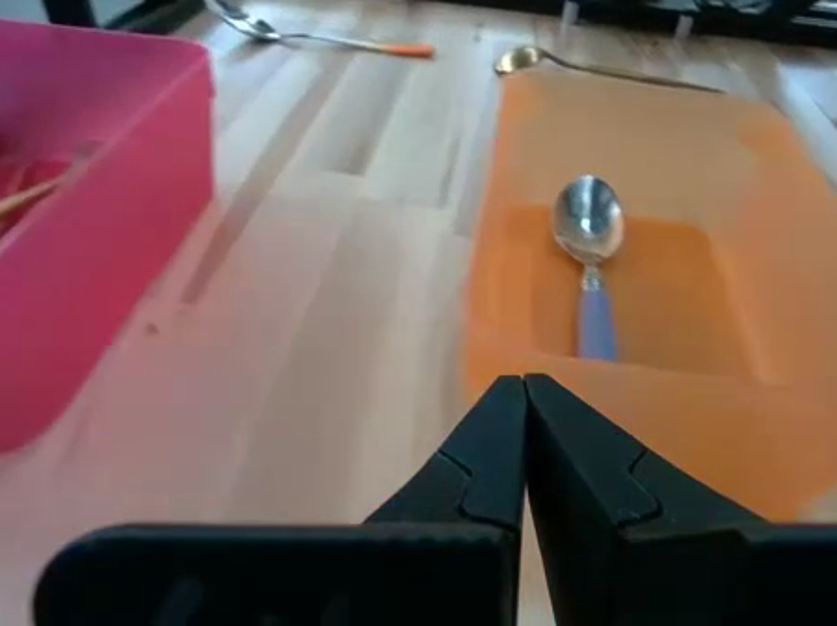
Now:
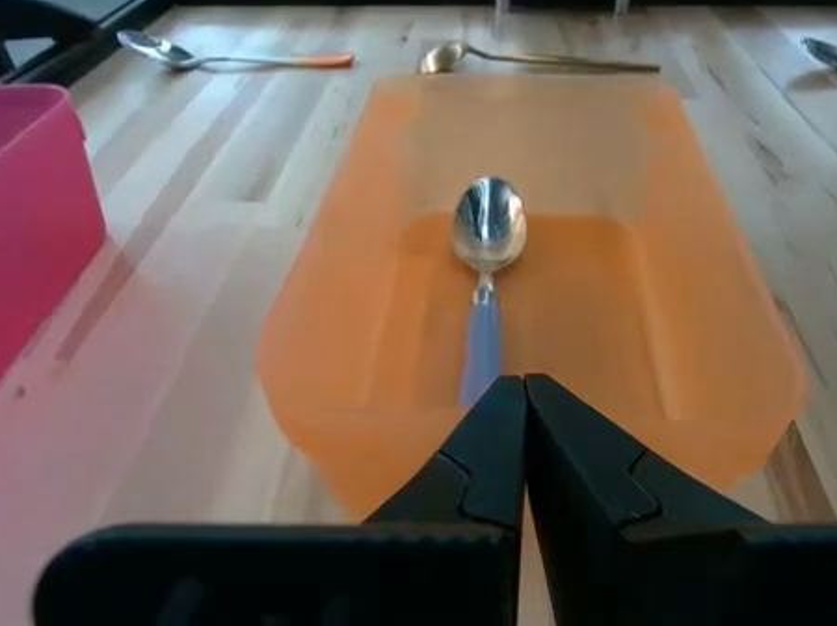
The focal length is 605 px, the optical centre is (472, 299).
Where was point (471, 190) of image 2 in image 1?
[572, 186]
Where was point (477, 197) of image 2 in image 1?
[578, 193]
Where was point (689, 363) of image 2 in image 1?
[790, 363]
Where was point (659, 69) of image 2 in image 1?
[723, 95]
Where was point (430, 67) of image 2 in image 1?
[506, 68]
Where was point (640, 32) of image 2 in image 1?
[701, 58]
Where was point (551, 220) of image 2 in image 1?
[640, 222]
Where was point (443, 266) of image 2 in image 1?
[544, 254]
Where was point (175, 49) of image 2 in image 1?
[260, 21]
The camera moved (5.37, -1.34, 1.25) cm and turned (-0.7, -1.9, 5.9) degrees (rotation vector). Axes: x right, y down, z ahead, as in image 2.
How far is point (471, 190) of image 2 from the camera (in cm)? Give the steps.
Same point in image 1: (572, 186)
Lens distortion: small
With the camera's turn undone = (572, 186) rotated by (0.7, 1.9, -5.9) degrees = (580, 167)
Shift in x = 580 - 471 = 109 px
Pixels from centre = 580 - 472 = 108 px
Depth = (focal length × move right - pixels from centre × move ahead) / shift = (605 × 5.37 - 108 × 1.25) / 109 = (3248.85 - 135) / 109 = 3113.85 / 109 = 28.6 cm
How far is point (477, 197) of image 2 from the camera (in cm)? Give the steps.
Same point in image 1: (578, 193)
Lens distortion: small
With the camera's turn undone = (578, 193) rotated by (0.7, 1.9, -5.9) degrees = (587, 173)
Shift in x = 587 - 477 = 110 px
Pixels from centre = 587 - 472 = 115 px
Depth = (focal length × move right - pixels from centre × move ahead) / shift = (605 × 5.37 - 115 × 1.25) / 110 = (3248.85 - 143.75) / 110 = 3105.1 / 110 = 28.2 cm
